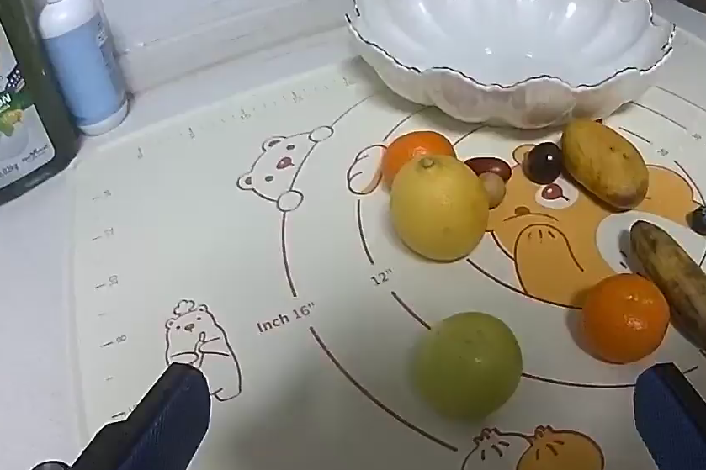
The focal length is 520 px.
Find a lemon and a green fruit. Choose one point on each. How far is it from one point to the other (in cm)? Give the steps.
Lemon: pixel (438, 207), depth ≈ 26.6 cm
Green fruit: pixel (468, 364), depth ≈ 21.5 cm
Offset across the image ≈ 6.9 cm
Depth offset = 26.6 - 21.5 = 5.1 cm
Straight-line distance = sqrt(offset across the image^2 + depth offset^2) = sqrt(6.9^2 + 5.1^2) = 8.6 cm
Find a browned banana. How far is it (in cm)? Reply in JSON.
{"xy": [684, 292], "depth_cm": 25.2}
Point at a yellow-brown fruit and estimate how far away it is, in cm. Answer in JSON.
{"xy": [602, 161], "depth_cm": 32.0}
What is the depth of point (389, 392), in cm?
24.3
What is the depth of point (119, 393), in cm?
23.7
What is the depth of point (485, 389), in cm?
21.4
